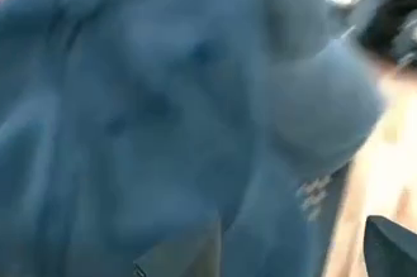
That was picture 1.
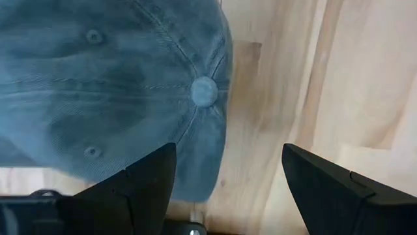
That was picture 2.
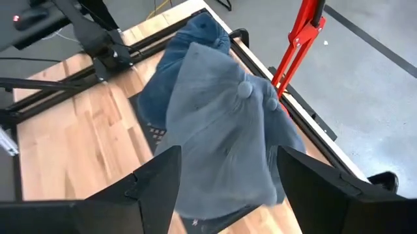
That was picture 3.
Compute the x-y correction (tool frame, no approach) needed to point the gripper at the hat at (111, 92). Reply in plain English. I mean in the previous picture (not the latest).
7 cm to the left and 3 cm up, roughly.
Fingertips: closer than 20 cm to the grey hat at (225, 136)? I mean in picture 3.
Yes.
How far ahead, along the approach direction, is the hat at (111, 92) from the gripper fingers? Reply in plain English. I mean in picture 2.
2 cm forward.
